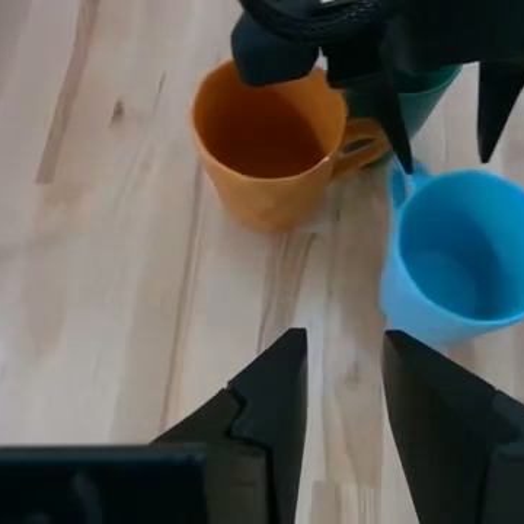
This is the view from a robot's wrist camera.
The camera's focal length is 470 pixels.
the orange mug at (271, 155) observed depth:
353 mm
